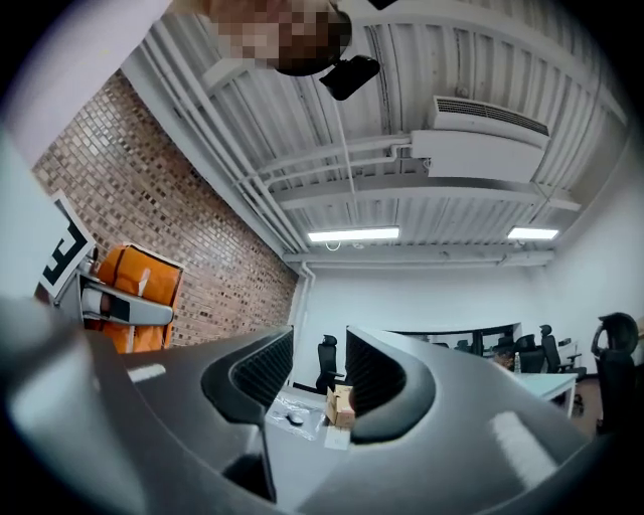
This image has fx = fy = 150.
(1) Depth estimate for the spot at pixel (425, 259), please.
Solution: ~2.28 metres
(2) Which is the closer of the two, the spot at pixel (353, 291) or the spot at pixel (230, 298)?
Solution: The spot at pixel (230, 298)
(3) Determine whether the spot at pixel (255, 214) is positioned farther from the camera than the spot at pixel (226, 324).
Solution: Yep
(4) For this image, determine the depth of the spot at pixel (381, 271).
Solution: ~2.79 metres
